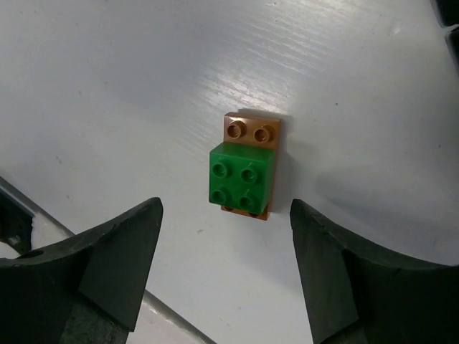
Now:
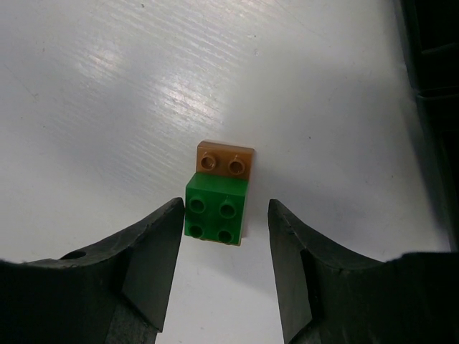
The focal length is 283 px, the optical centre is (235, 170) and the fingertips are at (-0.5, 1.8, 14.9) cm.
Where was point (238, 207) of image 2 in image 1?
[260, 173]
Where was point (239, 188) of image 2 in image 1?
[263, 155]
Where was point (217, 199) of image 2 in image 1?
[239, 164]
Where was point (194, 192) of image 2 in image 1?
[217, 157]
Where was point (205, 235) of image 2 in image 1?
[227, 201]
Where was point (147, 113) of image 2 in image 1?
[185, 90]
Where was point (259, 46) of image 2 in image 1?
[279, 14]
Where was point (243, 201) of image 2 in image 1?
[266, 168]
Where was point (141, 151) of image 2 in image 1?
[181, 126]
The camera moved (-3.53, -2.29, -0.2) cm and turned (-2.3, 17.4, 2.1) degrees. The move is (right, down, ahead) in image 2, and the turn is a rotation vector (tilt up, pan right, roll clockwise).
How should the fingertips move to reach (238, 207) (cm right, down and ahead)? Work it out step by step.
Same point in image 1: (260, 173)
Lens distortion: small
With the camera's turn undone = (260, 173) rotated by (2.3, -17.4, -2.1) degrees = (173, 162)
Parallax in x = 173 − 238 = -65 px
Pixels from centre = 173 − 235 = -62 px
Depth = (focal length × move right − pixels from centre × move ahead) / parallax = (283 × (-3.53) − (-62) × (-0.2)) / (-65) = (-998.99 − 12.4) / (-65) = -1011.39 / (-65) = 15.6 cm
Right of the camera = (x − centre x) × depth / focal length = (238 − 235) × 15.6 / 283 = 0.2 cm
Down from the camera = (y − centre y) × depth / focal length = (207 − 170) × 15.6 / 283 = 2.0 cm
From the fingertips = (right, down, depth) − fingertips = (0.2, 2.0, 15.6) − (-0.5, 1.8, 14.9) = (0.7, 0.2, 0.7) cm
Between the fingers? yes
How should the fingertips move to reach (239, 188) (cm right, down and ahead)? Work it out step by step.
Same point in image 1: (263, 155)
Lens distortion: small
With the camera's turn undone = (263, 155) rotated by (2.3, -17.4, -2.1) degrees = (175, 144)
Parallax in x = 175 − 239 = -64 px
Pixels from centre = 175 − 235 = -60 px
Depth = (focal length × move right − pixels from centre × move ahead) / parallax = (283 × (-3.53) − (-60) × (-0.2)) / (-64) = (-998.99 − 12) / (-64) = -1010.99 / (-64) = 15.8 cm
Right of the camera = (x − centre x) × depth / focal length = (239 − 235) × 15.8 / 283 = 0.2 cm
Down from the camera = (y − centre y) × depth / focal length = (188 − 170) × 15.8 / 283 = 1.0 cm
From the fingertips = (right, down, depth) − fingertips = (0.2, 1.0, 15.8) − (-0.5, 1.8, 14.9) = (0.7, -0.8, 0.9) cm
Between the fingers? maybe
